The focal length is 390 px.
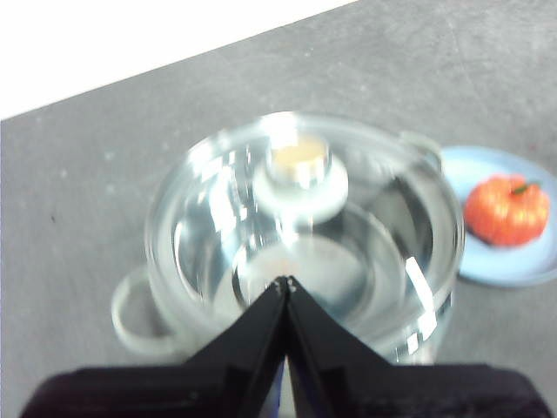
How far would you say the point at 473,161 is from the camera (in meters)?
0.509

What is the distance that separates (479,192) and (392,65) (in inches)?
14.13

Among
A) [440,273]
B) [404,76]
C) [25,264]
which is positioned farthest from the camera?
[404,76]

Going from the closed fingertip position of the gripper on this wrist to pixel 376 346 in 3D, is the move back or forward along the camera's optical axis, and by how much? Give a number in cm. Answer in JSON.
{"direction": "forward", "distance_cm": 10.2}

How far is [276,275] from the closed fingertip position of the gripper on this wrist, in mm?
207

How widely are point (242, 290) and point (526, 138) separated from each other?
0.457 metres

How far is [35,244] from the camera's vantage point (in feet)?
1.587

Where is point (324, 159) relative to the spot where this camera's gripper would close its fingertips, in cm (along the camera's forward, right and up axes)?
(13.1, 2.6, 6.0)

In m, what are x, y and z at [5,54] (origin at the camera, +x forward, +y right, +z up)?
(0.603, -0.427, 0.237)

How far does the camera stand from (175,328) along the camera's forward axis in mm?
271

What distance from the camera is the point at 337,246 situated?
0.358 m

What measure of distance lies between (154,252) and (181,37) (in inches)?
22.16

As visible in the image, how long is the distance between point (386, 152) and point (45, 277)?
396 millimetres

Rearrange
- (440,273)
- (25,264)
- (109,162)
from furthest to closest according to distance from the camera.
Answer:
1. (109,162)
2. (25,264)
3. (440,273)

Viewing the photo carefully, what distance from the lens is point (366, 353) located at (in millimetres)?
83

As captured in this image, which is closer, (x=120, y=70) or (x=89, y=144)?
(x=89, y=144)

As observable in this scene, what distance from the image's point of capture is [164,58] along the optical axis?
0.736 meters

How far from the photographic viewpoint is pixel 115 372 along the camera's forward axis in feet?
0.185

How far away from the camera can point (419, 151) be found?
13.59 inches

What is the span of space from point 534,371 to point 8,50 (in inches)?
31.14

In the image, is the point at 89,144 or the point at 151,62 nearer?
the point at 89,144

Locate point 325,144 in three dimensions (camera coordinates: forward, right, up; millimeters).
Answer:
(274, 28, 45)

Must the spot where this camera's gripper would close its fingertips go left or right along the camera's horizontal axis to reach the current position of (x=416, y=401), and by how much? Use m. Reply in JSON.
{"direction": "right", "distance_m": 0.017}

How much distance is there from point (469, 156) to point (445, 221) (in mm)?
252

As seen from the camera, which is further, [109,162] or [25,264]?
[109,162]

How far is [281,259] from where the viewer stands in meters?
0.349

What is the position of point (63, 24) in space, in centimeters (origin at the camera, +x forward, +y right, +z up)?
(62.1, -34.6, 28.9)
